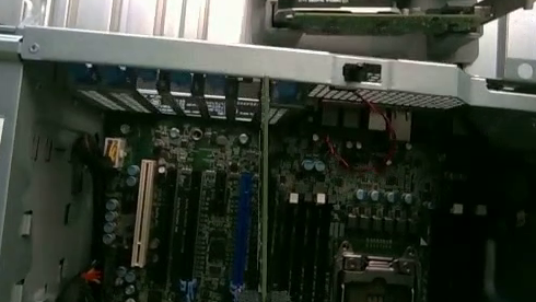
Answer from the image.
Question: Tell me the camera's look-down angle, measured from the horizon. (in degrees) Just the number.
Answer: 81

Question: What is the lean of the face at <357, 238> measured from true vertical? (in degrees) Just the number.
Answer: 84

